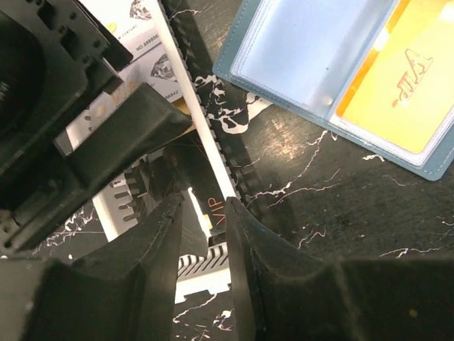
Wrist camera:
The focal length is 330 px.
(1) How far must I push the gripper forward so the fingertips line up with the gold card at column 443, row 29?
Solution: 3.6 inches in the pointing direction.
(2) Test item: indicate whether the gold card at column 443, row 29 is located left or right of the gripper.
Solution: Right, I think.
